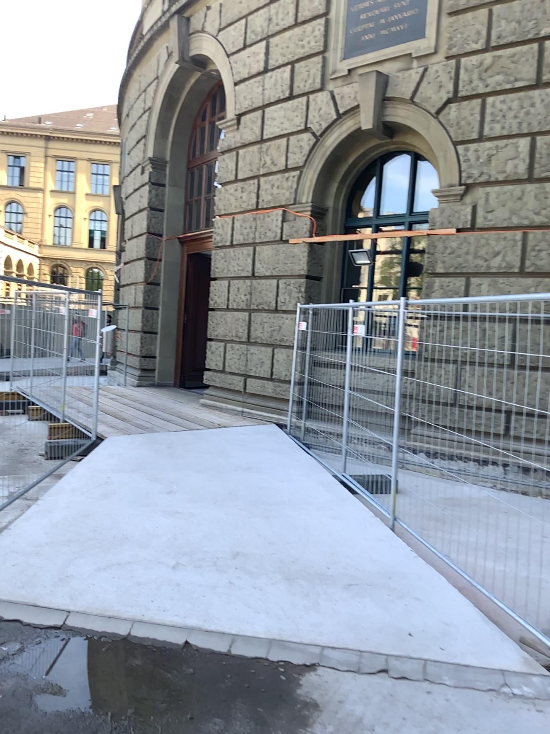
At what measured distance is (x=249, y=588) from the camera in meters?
3.83

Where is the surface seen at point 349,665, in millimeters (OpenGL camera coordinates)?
(386, -1562, -3111)

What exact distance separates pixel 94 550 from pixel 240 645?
1.45 m

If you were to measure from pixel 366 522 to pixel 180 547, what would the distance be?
61.9 inches

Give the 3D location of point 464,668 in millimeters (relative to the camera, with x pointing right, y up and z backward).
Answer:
(976, -1586, -3129)

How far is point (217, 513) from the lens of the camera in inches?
195

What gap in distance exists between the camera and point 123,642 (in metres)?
3.21

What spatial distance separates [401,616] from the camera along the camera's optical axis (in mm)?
3574

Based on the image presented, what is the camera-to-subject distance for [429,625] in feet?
11.5

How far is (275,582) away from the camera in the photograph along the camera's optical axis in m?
3.92

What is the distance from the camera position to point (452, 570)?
14.2 feet

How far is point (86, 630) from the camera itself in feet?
10.8

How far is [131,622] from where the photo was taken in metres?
3.36

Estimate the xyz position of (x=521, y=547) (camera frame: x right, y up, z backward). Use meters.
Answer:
(1.89, -1.44, -4.65)
